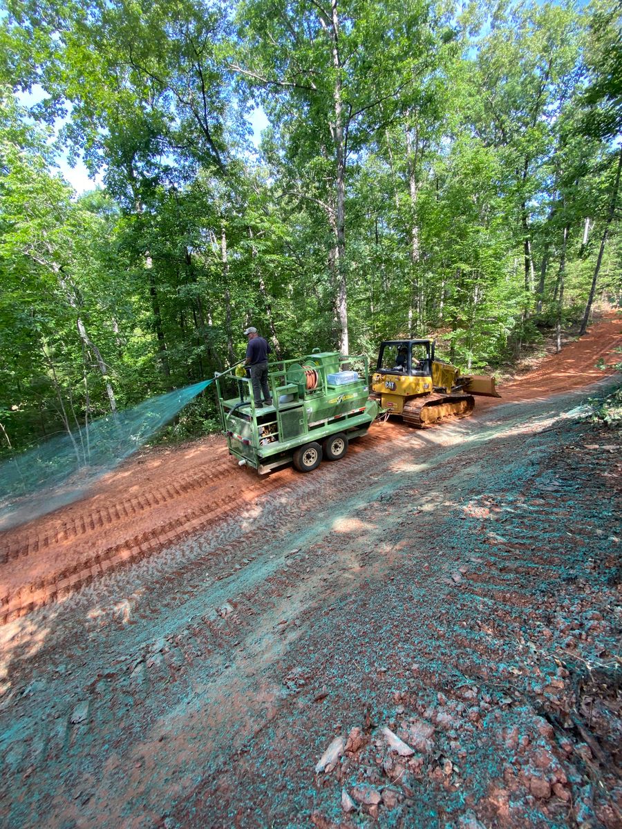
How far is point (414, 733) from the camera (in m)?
2.127
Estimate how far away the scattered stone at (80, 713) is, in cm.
312.7
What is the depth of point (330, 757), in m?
2.199
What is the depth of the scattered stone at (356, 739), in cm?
222.1
